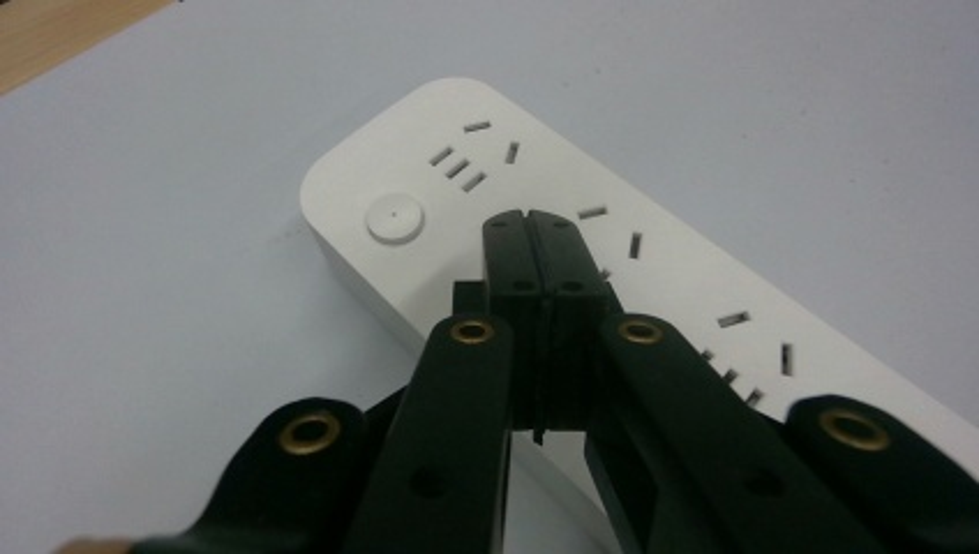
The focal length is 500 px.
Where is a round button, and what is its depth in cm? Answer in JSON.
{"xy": [393, 215], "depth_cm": 12.8}
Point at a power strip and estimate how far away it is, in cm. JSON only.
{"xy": [693, 287], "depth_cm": 11.9}
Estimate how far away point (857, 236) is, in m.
0.16
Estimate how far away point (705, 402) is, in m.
0.06
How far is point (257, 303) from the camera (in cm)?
15.4
